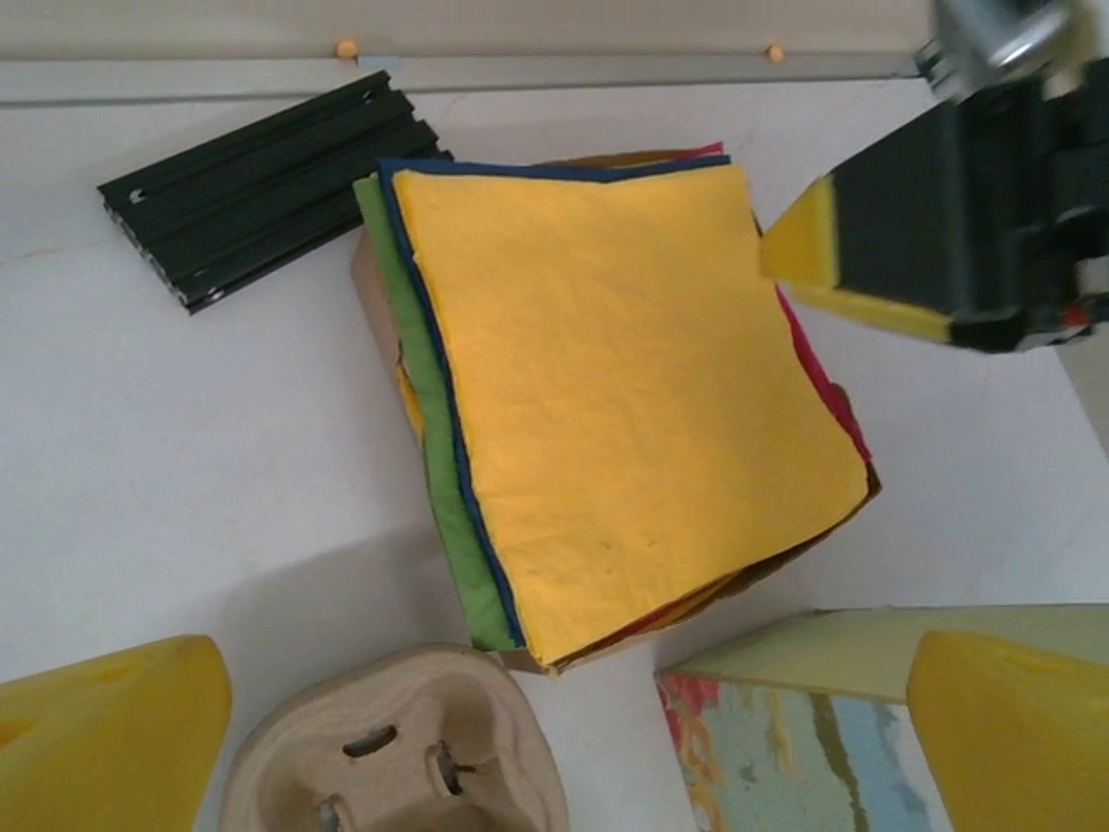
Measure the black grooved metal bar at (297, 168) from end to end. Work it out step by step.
True span ≈ 14.8 cm
Opposite edges: (142, 252), (411, 107)
Span in pixels = sqrt((411 - 142)^2 + (252 - 107)^2) = 306 px
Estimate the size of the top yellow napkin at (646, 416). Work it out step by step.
True span ≈ 19.5 cm
Opposite edges: (563, 182), (706, 583)
Span in pixels = sqrt((706 - 563)^2 + (583 - 182)^2) = 426 px
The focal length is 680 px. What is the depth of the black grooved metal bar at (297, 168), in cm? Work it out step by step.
Depth = focal length * true span / span in pixels = 680 * 14.8 / 306 = 32.9 cm
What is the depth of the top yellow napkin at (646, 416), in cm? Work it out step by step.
Depth = focal length * true span / span in pixels = 680 * 19.5 / 426 = 31.1 cm
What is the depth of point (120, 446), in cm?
27.5
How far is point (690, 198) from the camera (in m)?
0.35
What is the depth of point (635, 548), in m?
0.29
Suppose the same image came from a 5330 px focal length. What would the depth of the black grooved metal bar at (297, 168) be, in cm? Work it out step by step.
Depth = focal length * true span / span in pixels = 5330 * 14.8 / 306 = 257.8 cm
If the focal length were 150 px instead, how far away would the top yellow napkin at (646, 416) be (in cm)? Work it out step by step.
Depth = focal length * true span / span in pixels = 150 * 19.5 / 426 = 6.9 cm
